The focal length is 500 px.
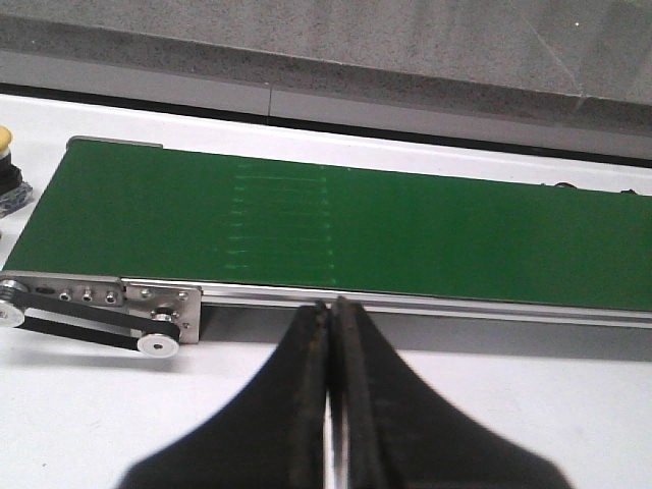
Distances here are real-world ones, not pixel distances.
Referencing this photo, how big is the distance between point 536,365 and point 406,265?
148 millimetres

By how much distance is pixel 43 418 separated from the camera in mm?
331

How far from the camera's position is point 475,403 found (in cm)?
39.0

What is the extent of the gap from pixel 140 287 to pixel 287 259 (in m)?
0.10

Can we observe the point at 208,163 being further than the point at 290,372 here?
Yes

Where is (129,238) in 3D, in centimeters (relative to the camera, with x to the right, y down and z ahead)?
(-14.3, 1.2, 36.4)

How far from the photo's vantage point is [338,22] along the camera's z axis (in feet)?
2.12

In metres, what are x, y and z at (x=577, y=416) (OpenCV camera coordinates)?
(0.196, 0.152, 0.394)

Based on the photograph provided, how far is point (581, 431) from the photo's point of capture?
0.39 m

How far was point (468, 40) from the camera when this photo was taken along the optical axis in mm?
675

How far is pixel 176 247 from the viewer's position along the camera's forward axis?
0.36 metres

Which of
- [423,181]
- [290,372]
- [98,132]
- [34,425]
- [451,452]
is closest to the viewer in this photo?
[451,452]

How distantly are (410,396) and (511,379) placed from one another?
377 millimetres

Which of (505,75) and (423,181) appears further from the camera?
(505,75)

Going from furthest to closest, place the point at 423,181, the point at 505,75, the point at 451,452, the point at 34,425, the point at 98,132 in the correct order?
the point at 505,75 > the point at 98,132 > the point at 423,181 > the point at 34,425 > the point at 451,452

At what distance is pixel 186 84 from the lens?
585mm

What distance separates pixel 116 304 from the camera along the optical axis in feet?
1.12

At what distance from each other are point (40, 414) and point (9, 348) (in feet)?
0.20

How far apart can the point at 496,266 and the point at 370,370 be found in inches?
13.53

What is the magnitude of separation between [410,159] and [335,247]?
0.27 meters

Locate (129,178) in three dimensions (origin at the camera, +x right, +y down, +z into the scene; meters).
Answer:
(-0.161, -0.035, 0.411)

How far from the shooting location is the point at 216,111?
615 mm
